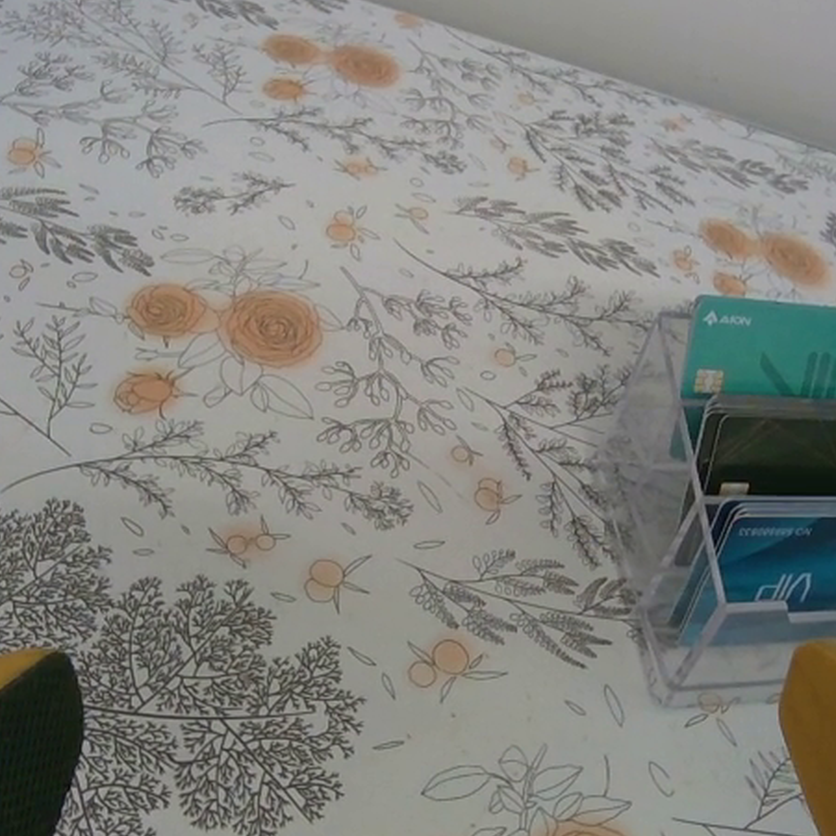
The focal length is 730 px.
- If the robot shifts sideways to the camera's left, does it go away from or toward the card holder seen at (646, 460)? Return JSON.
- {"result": "away from"}
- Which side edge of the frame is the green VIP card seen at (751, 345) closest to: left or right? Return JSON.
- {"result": "right"}
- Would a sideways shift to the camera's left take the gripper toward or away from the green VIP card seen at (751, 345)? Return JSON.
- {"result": "away from"}
